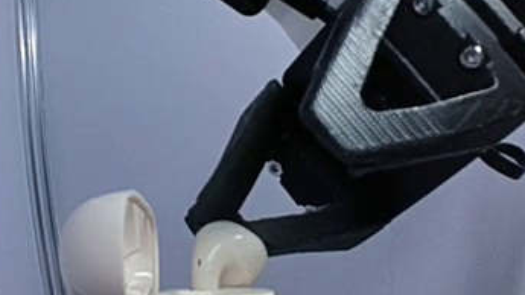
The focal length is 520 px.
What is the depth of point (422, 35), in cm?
13.9
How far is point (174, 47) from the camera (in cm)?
80.8
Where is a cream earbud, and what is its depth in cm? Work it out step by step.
Pixel: (229, 251)
Edges: (194, 256), (267, 256)
Apparent span = 267 - 194 = 73 px
Actual span ≈ 1.7 cm
Depth = focal length × actual span / apparent span = 520 × 1.7 / 73 = 12.1 cm
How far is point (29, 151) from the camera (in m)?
0.87
